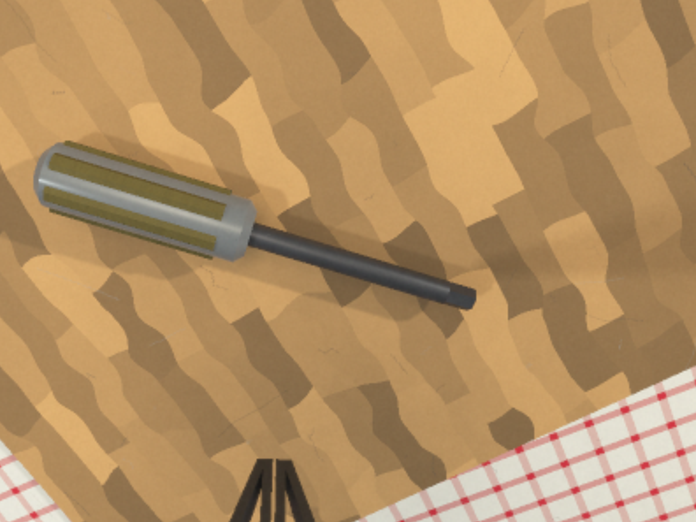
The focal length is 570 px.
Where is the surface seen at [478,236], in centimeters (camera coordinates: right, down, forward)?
(4.5, -0.8, 20.9)

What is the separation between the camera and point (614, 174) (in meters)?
0.21

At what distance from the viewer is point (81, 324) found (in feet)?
0.68

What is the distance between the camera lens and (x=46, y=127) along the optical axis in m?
0.18

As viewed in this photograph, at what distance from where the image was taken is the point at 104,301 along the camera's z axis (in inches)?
8.04

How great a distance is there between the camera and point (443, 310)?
0.711 ft

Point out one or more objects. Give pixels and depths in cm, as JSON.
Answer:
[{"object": "screwdriver", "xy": [201, 218], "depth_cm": 17.6}]

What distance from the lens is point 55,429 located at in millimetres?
218

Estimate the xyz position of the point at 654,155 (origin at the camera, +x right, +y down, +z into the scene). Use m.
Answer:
(0.101, -0.035, 0.206)

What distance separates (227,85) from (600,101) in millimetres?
121

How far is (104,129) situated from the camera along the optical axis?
187mm

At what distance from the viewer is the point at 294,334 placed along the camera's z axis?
0.21 m
